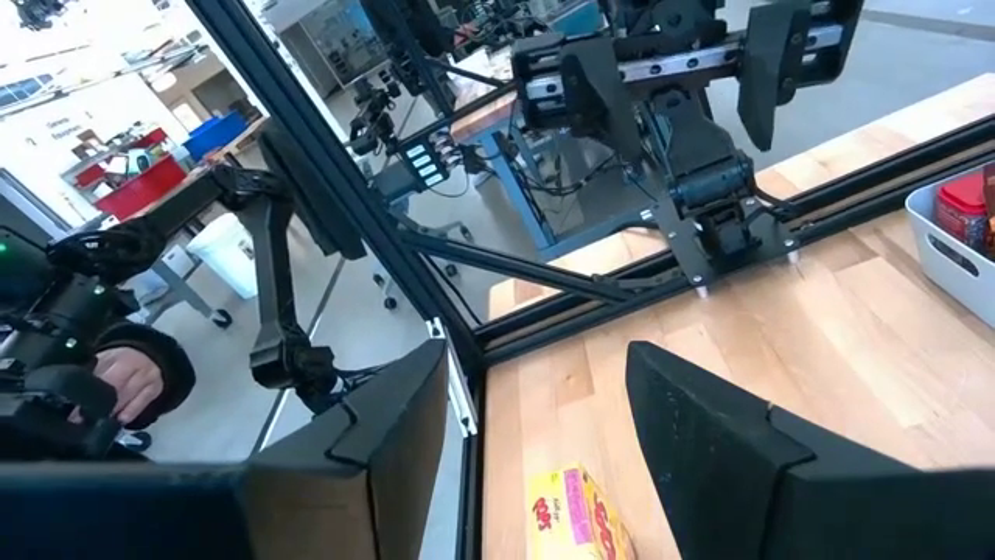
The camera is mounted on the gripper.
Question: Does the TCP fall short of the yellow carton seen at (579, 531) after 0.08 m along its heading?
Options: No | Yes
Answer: Yes

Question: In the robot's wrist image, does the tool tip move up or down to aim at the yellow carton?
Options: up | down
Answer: down

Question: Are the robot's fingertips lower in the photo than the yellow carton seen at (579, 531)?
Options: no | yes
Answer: no

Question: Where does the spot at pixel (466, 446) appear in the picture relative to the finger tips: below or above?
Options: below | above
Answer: below

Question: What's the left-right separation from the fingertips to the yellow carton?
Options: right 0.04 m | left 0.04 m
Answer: right 0.04 m

